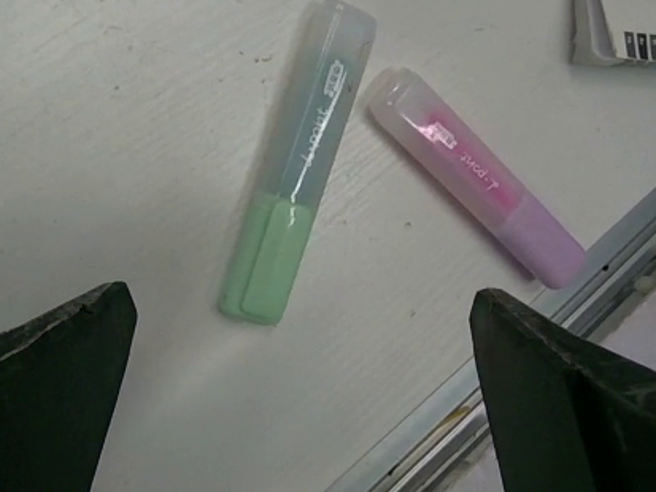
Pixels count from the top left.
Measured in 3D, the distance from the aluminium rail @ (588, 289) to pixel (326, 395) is 14 centimetres.
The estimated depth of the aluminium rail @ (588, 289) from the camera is 30 centimetres.
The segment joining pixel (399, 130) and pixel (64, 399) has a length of 16 centimetres.
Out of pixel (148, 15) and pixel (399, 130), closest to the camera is pixel (148, 15).
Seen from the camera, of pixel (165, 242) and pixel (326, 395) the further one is pixel (326, 395).
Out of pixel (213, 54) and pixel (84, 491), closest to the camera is pixel (84, 491).
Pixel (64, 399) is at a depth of 11 centimetres.
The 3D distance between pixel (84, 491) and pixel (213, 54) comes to 14 centimetres.
